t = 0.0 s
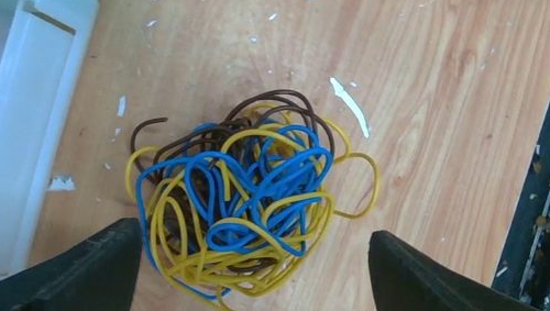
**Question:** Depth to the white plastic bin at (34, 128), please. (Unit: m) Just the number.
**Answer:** 0.16

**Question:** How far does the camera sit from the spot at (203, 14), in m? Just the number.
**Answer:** 0.21

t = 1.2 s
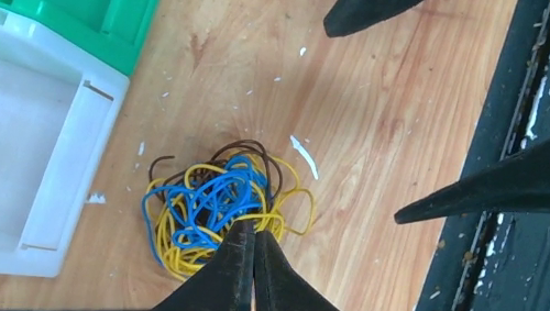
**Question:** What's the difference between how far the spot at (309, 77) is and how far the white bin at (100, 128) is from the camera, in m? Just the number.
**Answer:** 0.06

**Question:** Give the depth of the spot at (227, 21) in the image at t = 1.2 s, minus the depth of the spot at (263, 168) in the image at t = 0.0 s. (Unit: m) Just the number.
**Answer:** 0.14

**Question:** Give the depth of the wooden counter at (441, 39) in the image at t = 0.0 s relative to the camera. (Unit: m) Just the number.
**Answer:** 0.25

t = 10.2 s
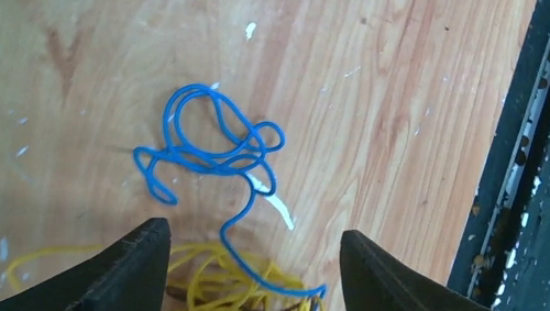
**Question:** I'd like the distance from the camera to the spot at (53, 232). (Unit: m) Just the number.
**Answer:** 0.18

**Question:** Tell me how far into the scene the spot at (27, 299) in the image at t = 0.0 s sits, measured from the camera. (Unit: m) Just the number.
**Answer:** 0.08

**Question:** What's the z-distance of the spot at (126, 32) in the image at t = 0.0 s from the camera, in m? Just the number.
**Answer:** 0.20

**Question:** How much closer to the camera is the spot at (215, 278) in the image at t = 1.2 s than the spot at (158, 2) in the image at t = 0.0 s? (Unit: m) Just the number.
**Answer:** 0.11

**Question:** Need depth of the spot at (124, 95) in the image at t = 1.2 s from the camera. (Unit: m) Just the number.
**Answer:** 0.28

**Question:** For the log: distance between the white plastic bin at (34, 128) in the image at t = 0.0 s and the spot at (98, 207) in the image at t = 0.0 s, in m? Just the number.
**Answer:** 0.05

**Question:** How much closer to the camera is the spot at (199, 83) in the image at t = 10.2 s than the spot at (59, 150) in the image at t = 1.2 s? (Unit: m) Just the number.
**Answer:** 0.06

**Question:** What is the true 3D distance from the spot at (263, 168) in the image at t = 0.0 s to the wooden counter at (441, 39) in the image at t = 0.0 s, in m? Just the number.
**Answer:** 0.13

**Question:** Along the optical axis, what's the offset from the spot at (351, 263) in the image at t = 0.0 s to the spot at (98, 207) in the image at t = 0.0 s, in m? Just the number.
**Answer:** -0.03

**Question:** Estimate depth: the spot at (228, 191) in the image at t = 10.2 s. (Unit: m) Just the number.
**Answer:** 0.20

